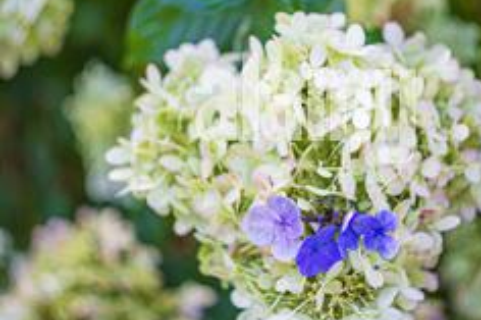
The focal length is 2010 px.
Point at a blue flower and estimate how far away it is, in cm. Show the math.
Position in the image: (276, 227)
Endpoints: (255, 202), (294, 255)
Size in pixels = sqrt((294 - 255)^2 + (255 - 202)^2) = 66 px
True size: about 2.6 cm
Distance from the camera = focal length * true size / size in pixels = 2010 * 2.6 / 66 = 79.2 cm
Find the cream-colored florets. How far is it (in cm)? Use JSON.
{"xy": [323, 172], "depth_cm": 78.0}
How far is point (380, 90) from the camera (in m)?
0.802
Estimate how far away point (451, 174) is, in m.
0.826
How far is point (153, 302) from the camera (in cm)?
122.8
